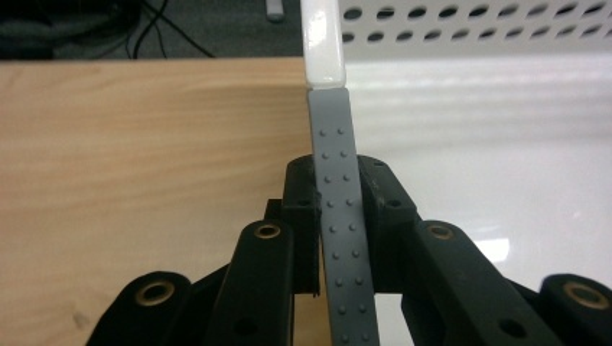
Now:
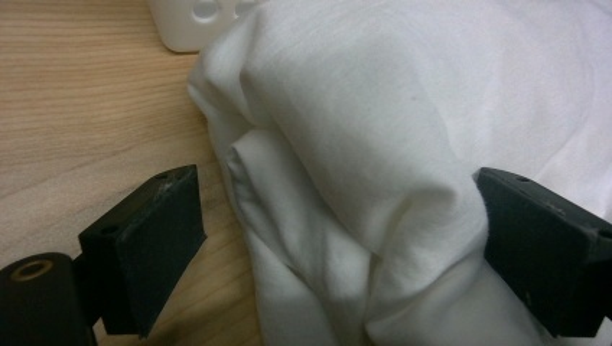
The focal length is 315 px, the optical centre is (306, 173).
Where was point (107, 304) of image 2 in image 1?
on the gripper
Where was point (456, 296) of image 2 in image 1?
out of view
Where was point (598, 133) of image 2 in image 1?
out of view
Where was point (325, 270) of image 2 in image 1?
out of view
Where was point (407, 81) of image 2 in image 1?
out of view
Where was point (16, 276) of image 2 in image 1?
on the gripper
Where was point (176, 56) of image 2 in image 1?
out of view
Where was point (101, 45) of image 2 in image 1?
out of view
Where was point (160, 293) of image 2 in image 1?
on the gripper
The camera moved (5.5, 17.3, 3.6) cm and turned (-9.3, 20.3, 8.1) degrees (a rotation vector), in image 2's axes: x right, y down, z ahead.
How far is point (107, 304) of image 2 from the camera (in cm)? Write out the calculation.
In image 1: it moves with the camera, so can't triangulate
Depth by eye ≈ 6.1 cm
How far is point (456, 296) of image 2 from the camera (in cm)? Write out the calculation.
In image 1: out of view, so can't triangulate
Depth by eye ≈ 7.1 cm
